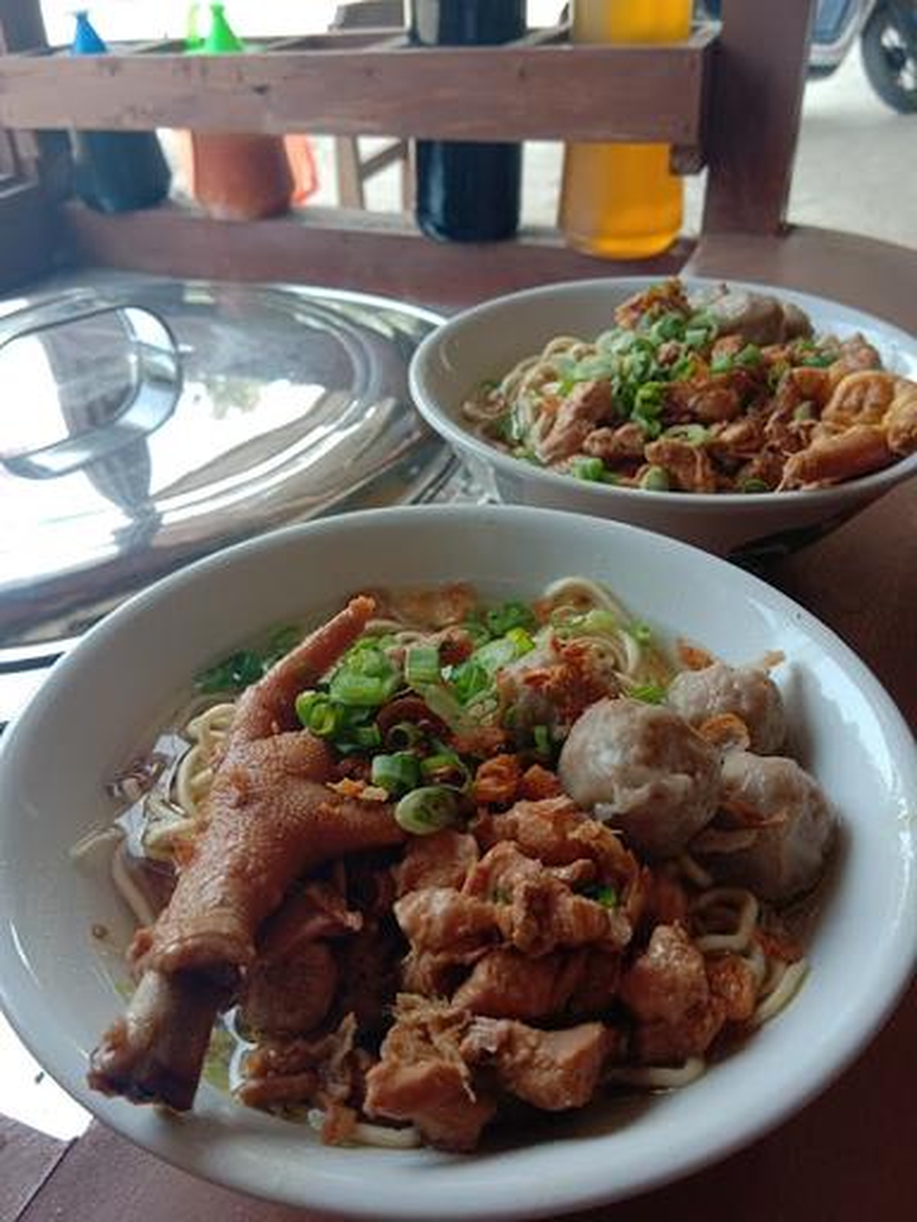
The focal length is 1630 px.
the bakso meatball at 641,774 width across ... 3 cm.
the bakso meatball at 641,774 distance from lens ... 33 cm.
